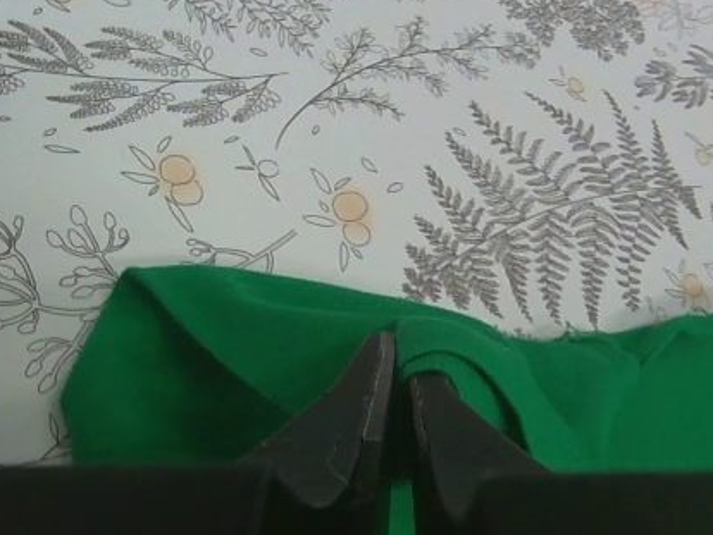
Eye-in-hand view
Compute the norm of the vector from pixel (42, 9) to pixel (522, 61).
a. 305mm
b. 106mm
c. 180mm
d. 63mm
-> c
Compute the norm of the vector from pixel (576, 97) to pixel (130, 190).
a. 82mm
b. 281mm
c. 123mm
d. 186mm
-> d
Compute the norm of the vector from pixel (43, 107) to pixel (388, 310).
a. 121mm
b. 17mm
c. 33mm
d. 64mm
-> a
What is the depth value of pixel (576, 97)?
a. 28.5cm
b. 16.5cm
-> a
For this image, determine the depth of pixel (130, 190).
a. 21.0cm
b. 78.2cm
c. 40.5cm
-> a
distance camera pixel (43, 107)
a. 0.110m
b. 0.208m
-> b
